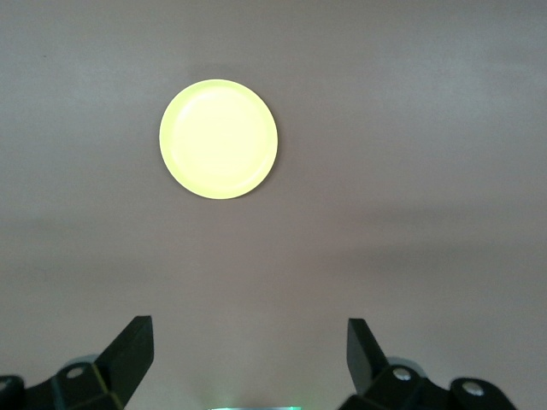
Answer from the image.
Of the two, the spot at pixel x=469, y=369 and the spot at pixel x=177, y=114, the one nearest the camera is the spot at pixel x=177, y=114.
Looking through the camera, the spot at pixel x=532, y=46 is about 52 centimeters away.
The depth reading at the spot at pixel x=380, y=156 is 55 centimeters.
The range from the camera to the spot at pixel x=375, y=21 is 50 centimeters.
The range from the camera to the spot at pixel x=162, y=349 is 62 centimeters.
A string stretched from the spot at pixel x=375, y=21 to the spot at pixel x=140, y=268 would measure 56 centimeters.
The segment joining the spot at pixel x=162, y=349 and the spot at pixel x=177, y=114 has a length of 43 centimeters.
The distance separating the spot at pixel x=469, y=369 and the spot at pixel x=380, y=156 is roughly 46 centimeters.
